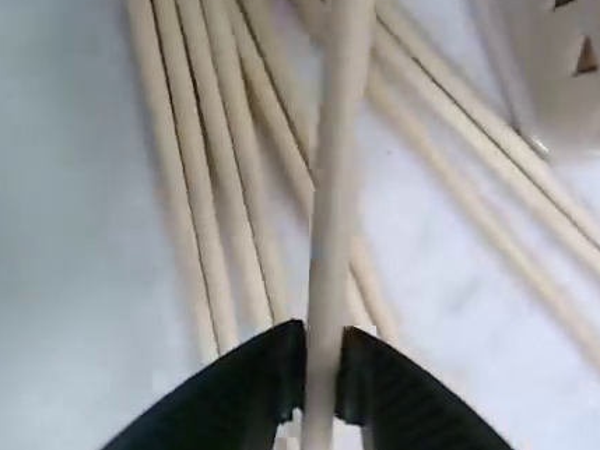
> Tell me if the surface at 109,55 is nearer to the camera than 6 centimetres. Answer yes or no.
no
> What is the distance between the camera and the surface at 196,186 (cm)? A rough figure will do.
16
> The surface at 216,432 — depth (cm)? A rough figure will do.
10
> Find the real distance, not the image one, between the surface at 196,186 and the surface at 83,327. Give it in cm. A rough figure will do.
5
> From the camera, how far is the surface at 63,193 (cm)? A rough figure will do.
16
